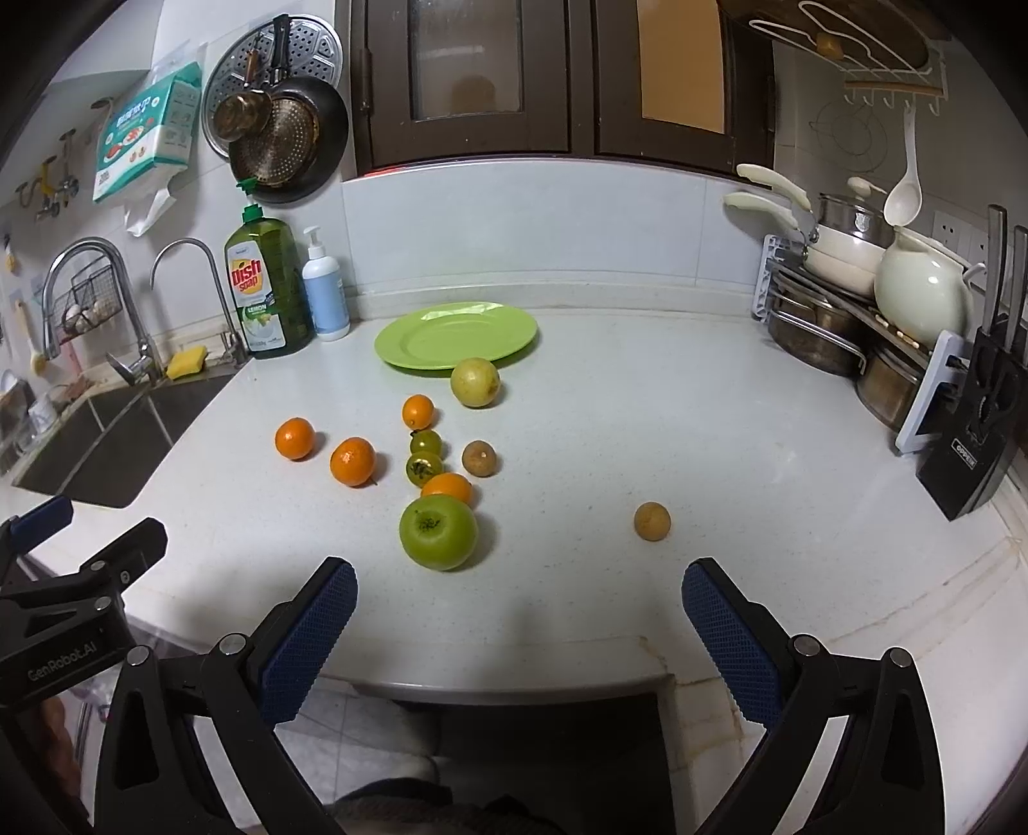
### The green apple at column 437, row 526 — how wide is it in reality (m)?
0.049 m

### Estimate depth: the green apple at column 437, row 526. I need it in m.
0.231 m

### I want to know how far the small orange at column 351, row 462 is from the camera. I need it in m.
0.297 m

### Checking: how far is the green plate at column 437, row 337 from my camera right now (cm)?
54.0 cm

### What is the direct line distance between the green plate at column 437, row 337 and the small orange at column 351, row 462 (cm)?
29.3 cm

